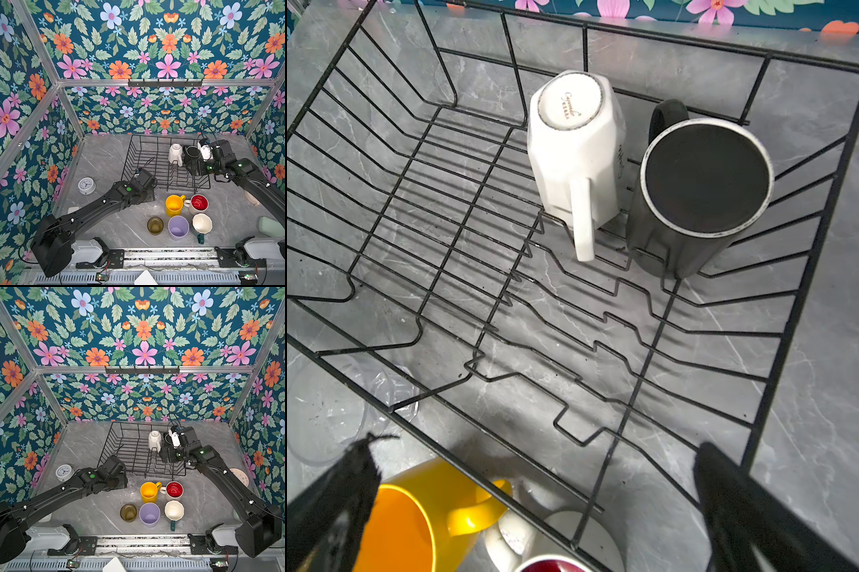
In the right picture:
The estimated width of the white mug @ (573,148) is seven centimetres.
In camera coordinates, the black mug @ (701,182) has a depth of twenty centimetres.
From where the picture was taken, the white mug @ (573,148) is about twenty-two centimetres away.
